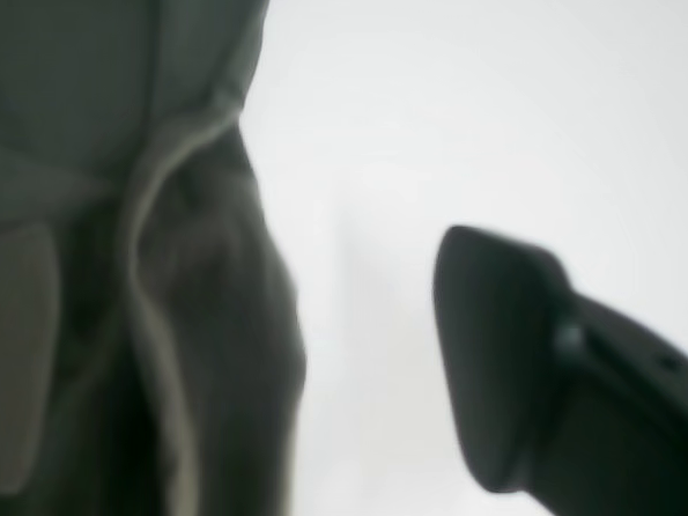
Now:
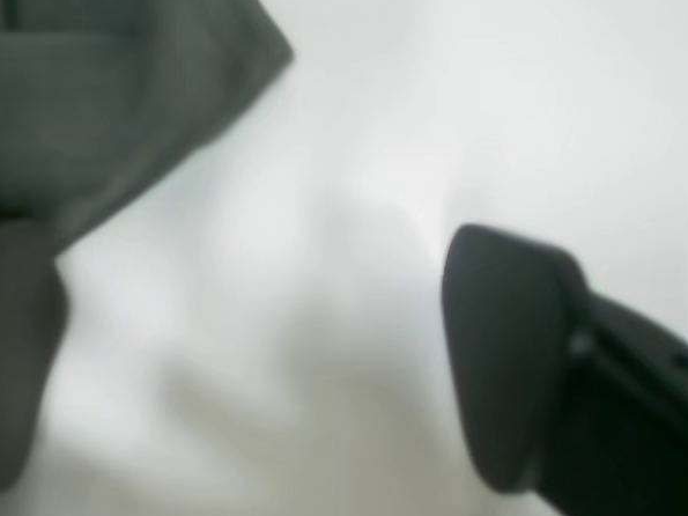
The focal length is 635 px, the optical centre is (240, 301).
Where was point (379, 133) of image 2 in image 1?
out of view
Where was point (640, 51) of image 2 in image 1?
out of view
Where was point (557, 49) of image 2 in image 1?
out of view
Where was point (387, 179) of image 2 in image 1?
out of view
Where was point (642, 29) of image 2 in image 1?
out of view
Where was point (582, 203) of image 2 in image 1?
out of view
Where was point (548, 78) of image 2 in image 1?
out of view
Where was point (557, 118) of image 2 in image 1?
out of view
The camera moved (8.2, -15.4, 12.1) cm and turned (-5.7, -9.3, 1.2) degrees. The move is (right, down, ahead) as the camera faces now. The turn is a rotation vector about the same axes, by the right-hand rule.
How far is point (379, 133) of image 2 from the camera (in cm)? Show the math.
In image 1: out of view, so can't triangulate
Estimated depth ~ 14.1 cm
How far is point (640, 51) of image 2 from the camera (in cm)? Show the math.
In image 1: out of view, so can't triangulate
Estimated depth ~ 14.6 cm
